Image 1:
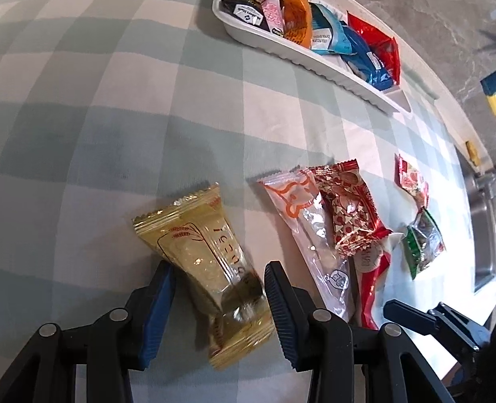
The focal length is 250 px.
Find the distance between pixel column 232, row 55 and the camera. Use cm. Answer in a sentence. Pixel column 232, row 55 has a depth from the camera of 18.9 cm.
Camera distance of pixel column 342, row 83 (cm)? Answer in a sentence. Looking through the camera, pixel column 342, row 83 is about 23.9 cm away.
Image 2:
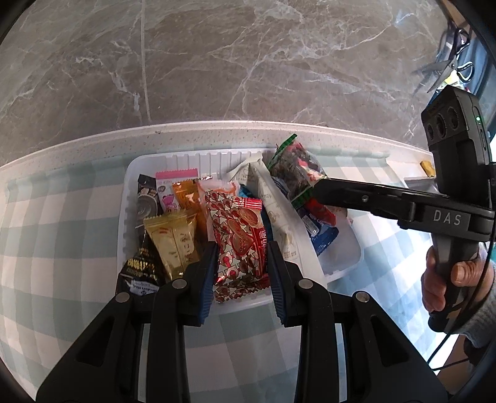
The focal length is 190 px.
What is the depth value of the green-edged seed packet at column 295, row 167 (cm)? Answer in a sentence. As far as I can tell, the green-edged seed packet at column 295, row 167 is 21.3 cm from the camera.
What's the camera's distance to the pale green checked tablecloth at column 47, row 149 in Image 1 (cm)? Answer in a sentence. The depth of the pale green checked tablecloth at column 47, row 149 in Image 1 is 10.9 cm.
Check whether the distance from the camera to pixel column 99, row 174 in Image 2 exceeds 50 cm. no
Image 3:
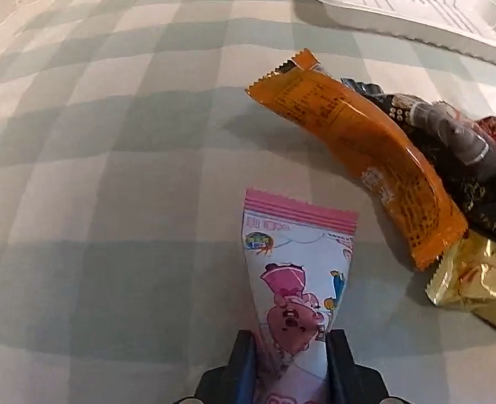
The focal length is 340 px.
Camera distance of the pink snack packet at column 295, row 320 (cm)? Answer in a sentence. The camera sees the pink snack packet at column 295, row 320 at a depth of 10.0 cm.
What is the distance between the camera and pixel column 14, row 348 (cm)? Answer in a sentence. In camera coordinates, pixel column 14, row 348 has a depth of 10.9 cm.
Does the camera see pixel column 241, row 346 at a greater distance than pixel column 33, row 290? no
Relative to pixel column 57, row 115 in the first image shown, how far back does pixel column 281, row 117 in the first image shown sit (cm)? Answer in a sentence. The difference in camera distance, pixel column 281, row 117 in the first image shown minus pixel column 57, row 115 in the first image shown, is 7.3 cm.
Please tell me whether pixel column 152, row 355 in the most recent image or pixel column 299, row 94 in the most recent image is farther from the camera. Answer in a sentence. Depth comparison of pixel column 152, row 355 in the most recent image and pixel column 299, row 94 in the most recent image: the farther is pixel column 299, row 94 in the most recent image.
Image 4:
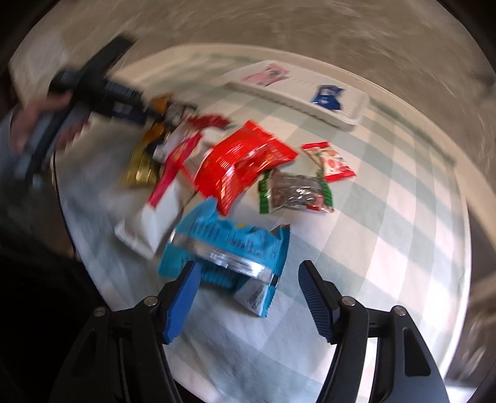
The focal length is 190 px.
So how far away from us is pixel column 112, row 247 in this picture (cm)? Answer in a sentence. Measured from the camera, pixel column 112, row 247 is 17.2 cm away.
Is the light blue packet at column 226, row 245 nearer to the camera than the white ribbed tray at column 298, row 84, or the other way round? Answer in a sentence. The white ribbed tray at column 298, row 84 and the light blue packet at column 226, row 245 differ in depth, and the closer of them is the light blue packet.
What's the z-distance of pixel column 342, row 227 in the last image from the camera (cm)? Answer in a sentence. Looking through the camera, pixel column 342, row 227 in the last image is about 18.7 cm away.
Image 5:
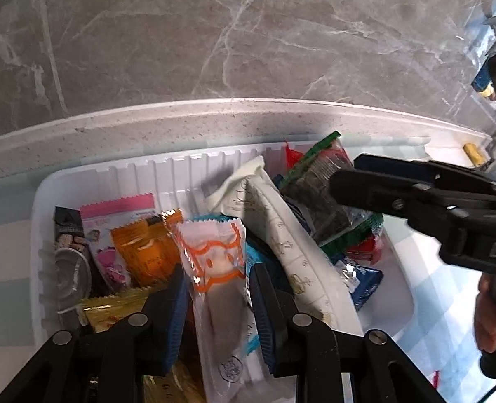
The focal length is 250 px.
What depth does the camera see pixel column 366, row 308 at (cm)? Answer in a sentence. The photo places pixel column 366, row 308 at a depth of 19.1 cm.
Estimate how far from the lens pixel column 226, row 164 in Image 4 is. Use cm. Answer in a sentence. Pixel column 226, row 164 in Image 4 sits 17.2 cm from the camera.
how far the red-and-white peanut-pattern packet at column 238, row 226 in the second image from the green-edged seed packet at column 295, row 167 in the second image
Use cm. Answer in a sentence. The actual distance between the red-and-white peanut-pattern packet at column 238, row 226 in the second image and the green-edged seed packet at column 295, row 167 in the second image is close to 12.3 cm.
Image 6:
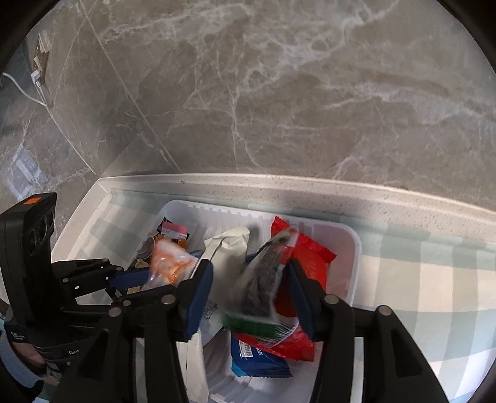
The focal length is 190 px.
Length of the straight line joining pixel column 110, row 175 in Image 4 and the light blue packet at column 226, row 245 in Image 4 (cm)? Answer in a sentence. The real-world distance between pixel column 110, row 175 in Image 4 and the light blue packet at column 226, row 245 in Image 4 is approximately 22.6 cm.
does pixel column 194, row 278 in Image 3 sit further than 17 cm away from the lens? no
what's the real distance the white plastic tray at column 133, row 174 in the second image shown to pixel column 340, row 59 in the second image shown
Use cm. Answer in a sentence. Measured in 3D, the distance from the white plastic tray at column 133, row 174 in the second image shown to pixel column 340, row 59 in the second image shown is 31.9 cm.
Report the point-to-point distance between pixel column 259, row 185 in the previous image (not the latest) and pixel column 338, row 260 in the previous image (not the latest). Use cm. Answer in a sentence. The estimated distance from pixel column 338, row 260 in the previous image (not the latest) to pixel column 259, row 185 in the previous image (not the latest) is 7.7 cm.
